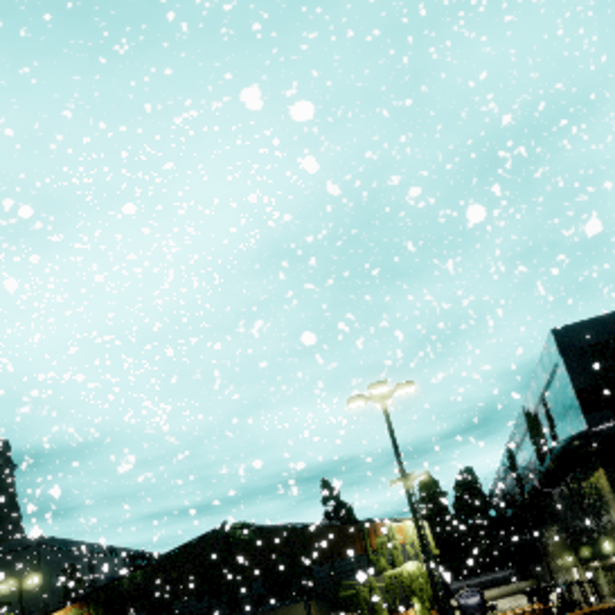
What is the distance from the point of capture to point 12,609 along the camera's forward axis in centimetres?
5959

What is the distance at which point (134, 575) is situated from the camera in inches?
1707

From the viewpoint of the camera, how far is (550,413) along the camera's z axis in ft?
103

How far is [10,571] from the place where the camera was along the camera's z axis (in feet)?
200

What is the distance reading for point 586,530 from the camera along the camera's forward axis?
1189 inches

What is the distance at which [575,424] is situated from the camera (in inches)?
1081

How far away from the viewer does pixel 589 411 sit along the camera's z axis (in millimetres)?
25153

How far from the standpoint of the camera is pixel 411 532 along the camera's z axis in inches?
1623
